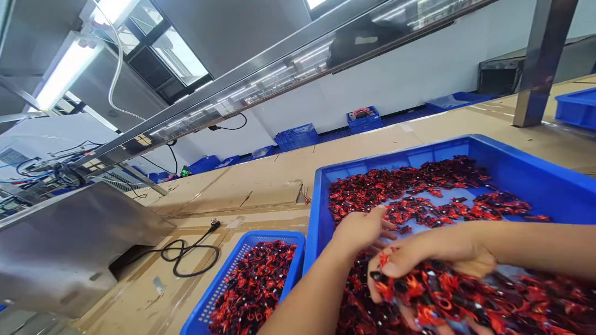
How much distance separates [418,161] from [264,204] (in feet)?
1.88

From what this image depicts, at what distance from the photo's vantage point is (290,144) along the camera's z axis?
301.8 centimetres

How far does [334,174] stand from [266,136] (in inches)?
120.61

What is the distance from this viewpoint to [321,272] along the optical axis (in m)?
0.22

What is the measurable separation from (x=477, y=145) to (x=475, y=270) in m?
0.41

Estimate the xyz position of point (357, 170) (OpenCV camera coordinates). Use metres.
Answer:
(0.193, 0.011, 0.563)

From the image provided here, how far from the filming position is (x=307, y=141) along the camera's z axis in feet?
9.27

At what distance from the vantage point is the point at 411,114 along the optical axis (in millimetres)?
2952

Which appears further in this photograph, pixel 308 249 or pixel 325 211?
pixel 325 211

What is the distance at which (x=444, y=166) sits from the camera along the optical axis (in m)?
0.49

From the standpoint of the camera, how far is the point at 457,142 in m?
0.47

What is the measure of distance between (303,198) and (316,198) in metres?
0.21

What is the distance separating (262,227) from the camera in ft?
1.95

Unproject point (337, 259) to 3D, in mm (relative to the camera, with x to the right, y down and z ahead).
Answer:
(52, 162, 232)

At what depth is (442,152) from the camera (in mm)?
489

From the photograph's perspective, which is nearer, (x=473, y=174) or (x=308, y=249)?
(x=308, y=249)

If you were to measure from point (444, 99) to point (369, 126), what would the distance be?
1540 millimetres

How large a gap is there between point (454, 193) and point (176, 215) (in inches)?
48.13

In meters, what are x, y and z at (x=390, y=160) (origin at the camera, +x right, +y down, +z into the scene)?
(0.281, -0.029, 0.532)

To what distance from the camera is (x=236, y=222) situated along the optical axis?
0.67 m
